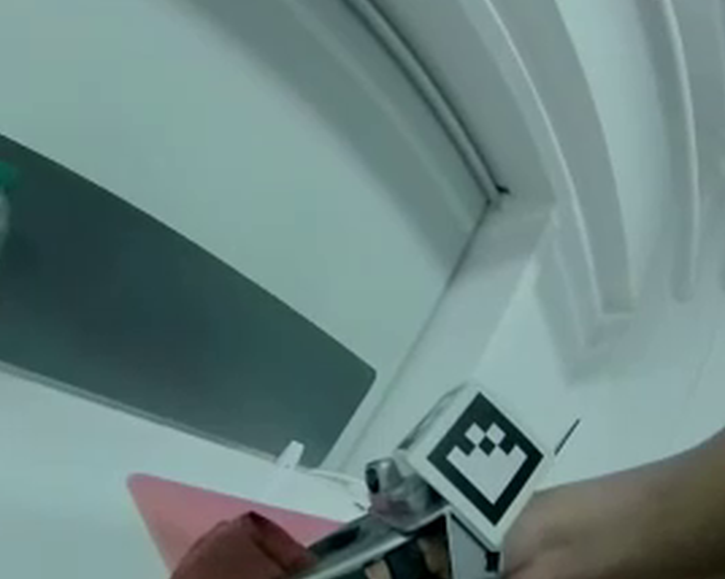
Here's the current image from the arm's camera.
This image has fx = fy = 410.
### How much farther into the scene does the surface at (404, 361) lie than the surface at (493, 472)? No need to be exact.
1163 millimeters

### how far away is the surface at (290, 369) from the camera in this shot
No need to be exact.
675 millimeters

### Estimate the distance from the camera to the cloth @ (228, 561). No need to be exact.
174 millimeters

